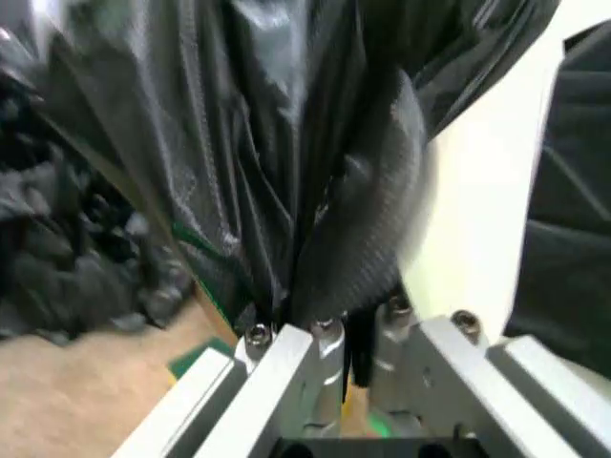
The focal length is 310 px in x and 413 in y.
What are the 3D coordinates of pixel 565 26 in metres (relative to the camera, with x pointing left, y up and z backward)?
(-0.309, 0.178, -0.357)

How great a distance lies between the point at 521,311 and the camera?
0.378 metres

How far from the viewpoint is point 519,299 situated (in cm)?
37.9

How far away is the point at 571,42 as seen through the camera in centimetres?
34.8

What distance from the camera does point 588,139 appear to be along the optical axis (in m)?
0.318

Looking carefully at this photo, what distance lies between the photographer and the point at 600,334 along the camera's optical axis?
0.322 m

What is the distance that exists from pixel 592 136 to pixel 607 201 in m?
0.052

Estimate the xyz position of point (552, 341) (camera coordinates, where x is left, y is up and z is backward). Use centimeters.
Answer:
(-29.3, -9.7, -35.6)

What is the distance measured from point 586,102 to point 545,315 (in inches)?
7.04

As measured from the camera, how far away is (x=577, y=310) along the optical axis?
13.16 inches

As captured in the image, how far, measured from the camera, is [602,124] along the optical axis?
30.9 cm

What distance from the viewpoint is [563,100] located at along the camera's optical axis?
33.0cm

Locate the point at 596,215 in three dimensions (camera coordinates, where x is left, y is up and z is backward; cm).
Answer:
(-30.7, 1.2, -31.7)

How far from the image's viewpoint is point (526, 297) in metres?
0.372
